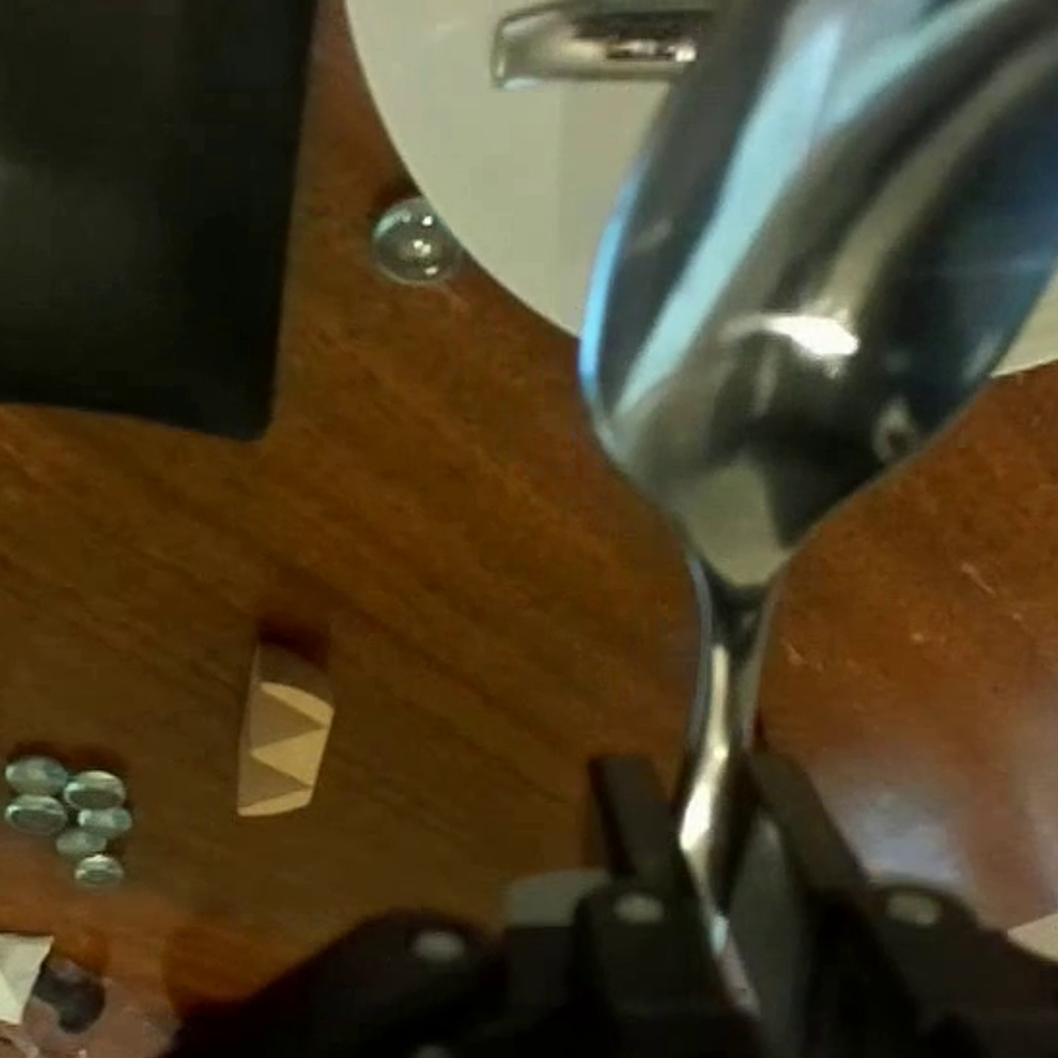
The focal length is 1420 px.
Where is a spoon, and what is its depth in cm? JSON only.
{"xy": [862, 176], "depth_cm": 12.5}
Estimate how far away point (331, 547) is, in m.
0.401
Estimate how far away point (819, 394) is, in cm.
13.6
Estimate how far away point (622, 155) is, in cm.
28.7
